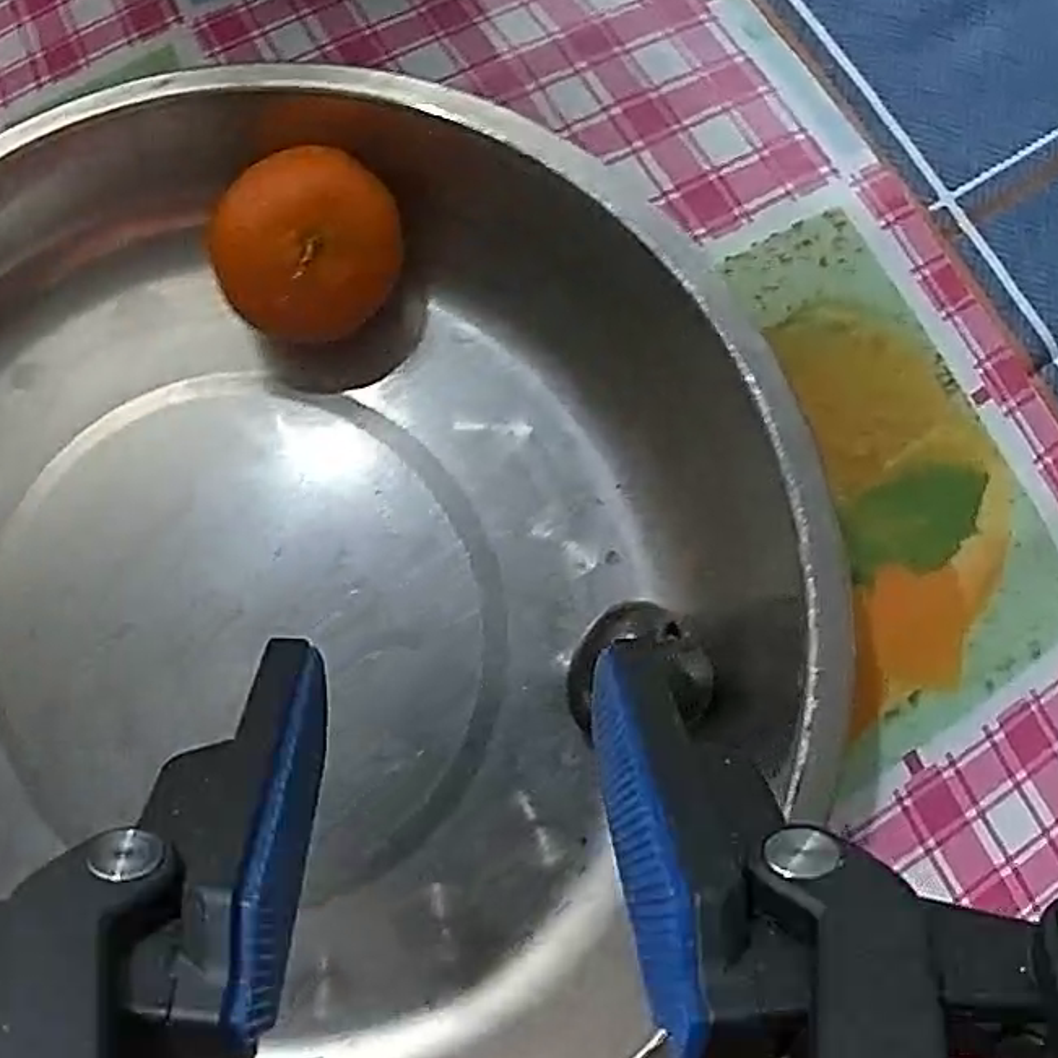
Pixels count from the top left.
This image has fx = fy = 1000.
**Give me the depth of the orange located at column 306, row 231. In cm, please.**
19.0 cm.

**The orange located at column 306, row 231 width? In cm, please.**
3.9 cm.

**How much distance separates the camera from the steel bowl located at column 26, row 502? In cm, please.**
21.0 cm.

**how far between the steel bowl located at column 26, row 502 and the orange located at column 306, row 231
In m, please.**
0.089 m.

